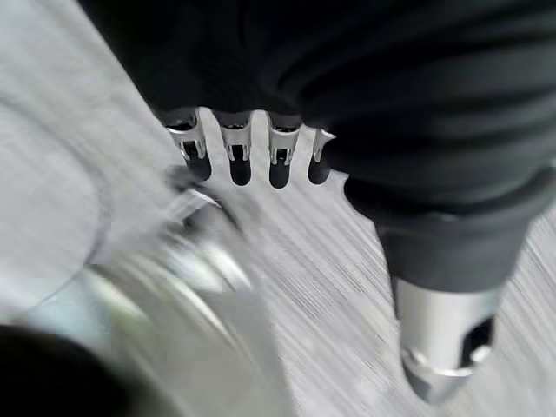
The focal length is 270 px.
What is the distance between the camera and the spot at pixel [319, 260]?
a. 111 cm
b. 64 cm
b
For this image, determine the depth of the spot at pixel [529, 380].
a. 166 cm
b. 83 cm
b
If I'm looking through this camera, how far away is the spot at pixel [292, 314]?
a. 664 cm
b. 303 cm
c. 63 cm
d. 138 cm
c
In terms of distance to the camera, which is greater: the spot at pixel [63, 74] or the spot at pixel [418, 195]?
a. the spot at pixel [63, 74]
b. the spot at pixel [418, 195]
a
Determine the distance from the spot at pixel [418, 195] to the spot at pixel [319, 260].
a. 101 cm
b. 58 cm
b
